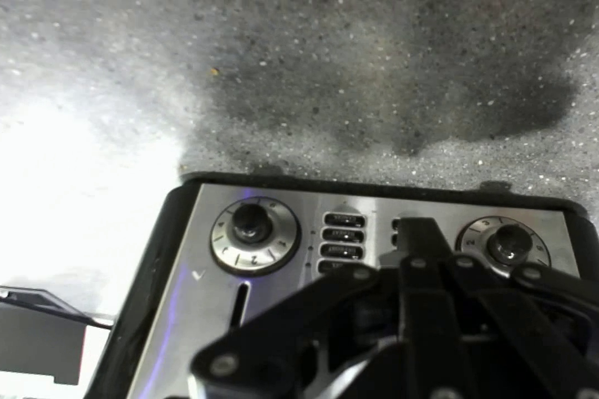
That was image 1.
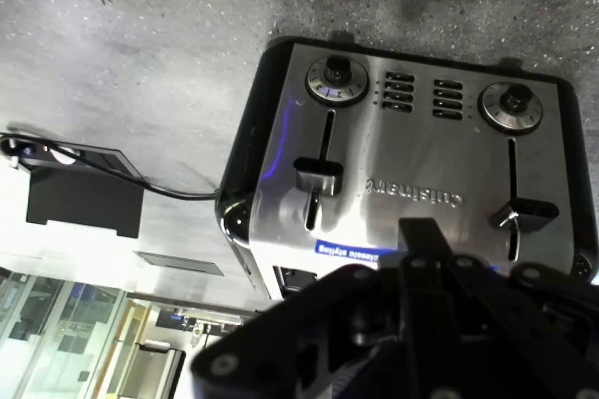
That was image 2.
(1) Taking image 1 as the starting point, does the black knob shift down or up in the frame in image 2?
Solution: up
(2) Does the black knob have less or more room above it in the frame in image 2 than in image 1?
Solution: less
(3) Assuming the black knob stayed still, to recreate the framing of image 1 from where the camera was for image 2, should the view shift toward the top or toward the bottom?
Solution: toward the top
